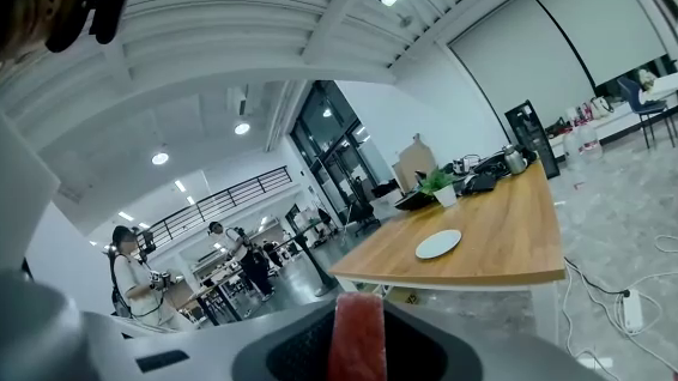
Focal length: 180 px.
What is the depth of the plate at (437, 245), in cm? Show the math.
Physical size ≈ 15.5 cm
Opposite edges: (416, 254), (462, 234)
Apparent size = √((462 - 416)² + (254 - 234)²) = 50 px
Depth = focal length · physical size / apparent size = 180 · 15.5 / 50 = 55.8 cm
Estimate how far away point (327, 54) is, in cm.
184.3
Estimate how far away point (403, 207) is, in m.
1.19
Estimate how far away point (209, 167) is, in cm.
485.1
